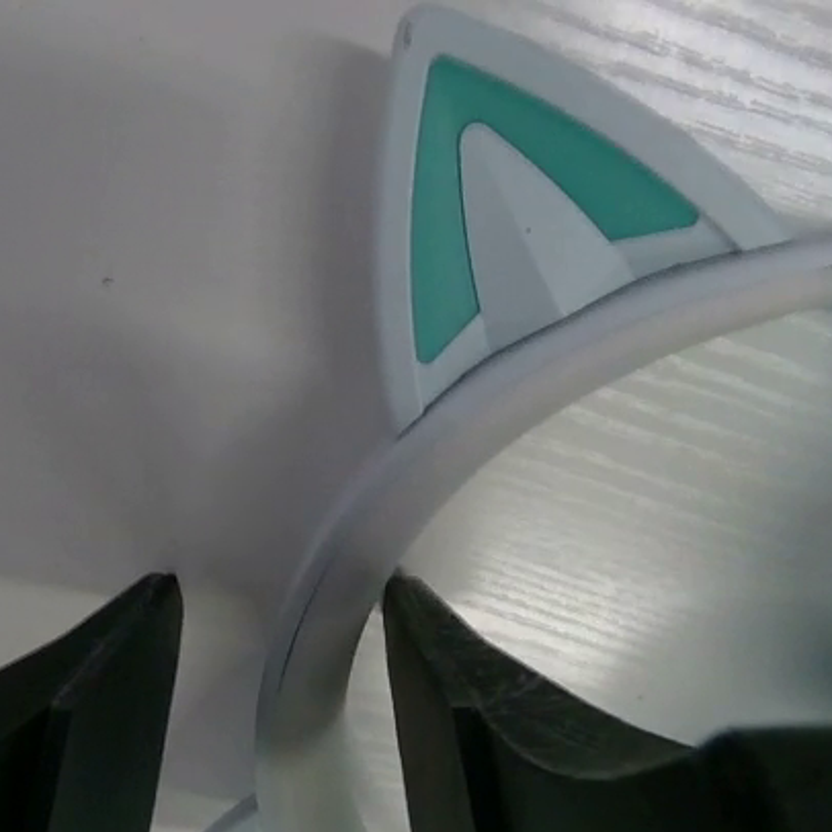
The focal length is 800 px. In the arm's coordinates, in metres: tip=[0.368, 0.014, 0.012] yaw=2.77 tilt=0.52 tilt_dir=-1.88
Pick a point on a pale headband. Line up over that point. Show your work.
Pale headband: pixel (355, 515)
Where the gripper would land: (277, 590)
Error right in the image ≈ 0.014 m
Error up in the image ≈ 0.026 m
Image right, in the arm's axes = (cos(yaw), sin(yaw)) = (cos(2.77), sin(2.77)) = (-0.932, 0.363)
Image up, in the arm's axes = (-sin(yaw), cos(yaw)) = (-0.363, -0.932)
Move = error right × image right + error up × image up = 0.014 × (-0.932, 0.363) + 0.026 × (-0.363, -0.932) = (-0.022, -0.019) m
Goal = tip + move = (0.368, 0.014) + (-0.022, -0.019) = (0.346, -0.005) m
Distance to move = √((-0.022)² + (-0.019)²) = 0.029 m
Already lined up (within 0.02 m)? 0.029 ≥ 0.02, so no
